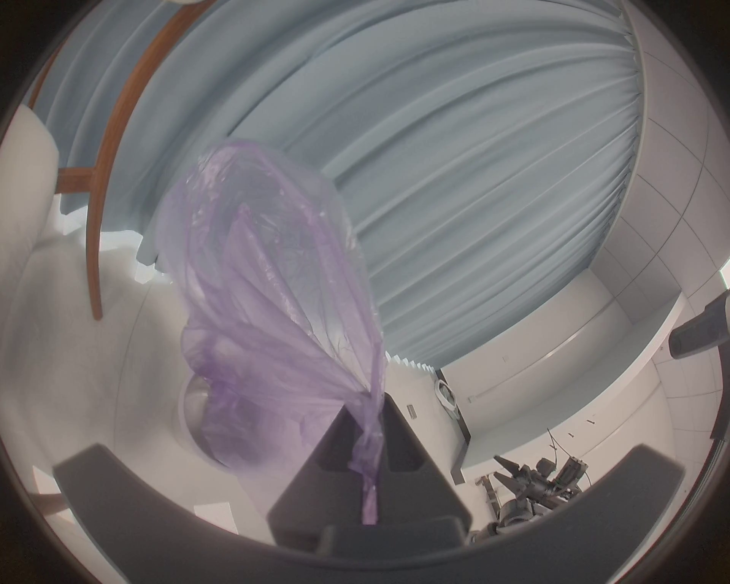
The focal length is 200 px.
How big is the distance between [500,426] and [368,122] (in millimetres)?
3131

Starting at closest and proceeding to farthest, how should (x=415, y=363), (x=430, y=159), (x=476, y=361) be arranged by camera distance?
(x=430, y=159) < (x=415, y=363) < (x=476, y=361)

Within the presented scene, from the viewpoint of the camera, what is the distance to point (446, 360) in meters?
2.40

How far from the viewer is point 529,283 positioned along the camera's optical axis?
1397 millimetres

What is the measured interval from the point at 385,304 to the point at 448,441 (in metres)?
1.70

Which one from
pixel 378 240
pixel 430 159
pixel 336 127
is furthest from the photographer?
pixel 378 240

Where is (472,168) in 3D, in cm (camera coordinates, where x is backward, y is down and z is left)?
(-55.7, -43.5, -37.5)

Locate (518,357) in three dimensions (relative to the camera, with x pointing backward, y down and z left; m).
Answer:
(-2.147, 0.849, -2.070)

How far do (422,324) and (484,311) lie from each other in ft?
2.15

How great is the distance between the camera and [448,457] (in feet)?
4.54

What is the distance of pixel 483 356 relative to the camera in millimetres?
2399

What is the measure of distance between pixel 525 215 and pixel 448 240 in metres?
0.50

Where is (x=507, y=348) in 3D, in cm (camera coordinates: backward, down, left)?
(-225.5, 74.7, -195.5)

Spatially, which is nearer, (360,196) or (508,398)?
(360,196)

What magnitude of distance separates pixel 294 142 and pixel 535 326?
3.15m

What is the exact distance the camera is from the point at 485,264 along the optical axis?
0.97 metres

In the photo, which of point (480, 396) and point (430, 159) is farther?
point (480, 396)

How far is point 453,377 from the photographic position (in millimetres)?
2507

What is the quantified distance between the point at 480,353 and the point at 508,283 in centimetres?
159.2

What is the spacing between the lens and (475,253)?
2.914 ft

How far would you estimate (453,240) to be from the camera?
75.8cm

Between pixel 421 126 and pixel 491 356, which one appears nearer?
pixel 421 126

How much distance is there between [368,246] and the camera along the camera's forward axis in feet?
2.28
